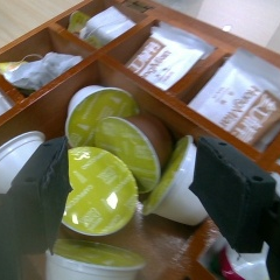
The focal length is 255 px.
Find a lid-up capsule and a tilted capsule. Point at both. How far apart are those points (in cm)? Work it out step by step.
Lid-up capsule: at (100, 190), depth ≈ 14.1 cm
Tilted capsule: at (173, 188), depth ≈ 12.5 cm
Offset across the image ≈ 3.7 cm
Depth offset = 14.1 - 12.5 = 1.6 cm
Total distance = sqrt(offset across the image^2 + depth offset^2) = sqrt(3.7^2 + 1.6^2) = 4.0 cm
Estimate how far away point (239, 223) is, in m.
0.069
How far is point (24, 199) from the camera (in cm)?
6.6
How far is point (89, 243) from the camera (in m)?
0.141
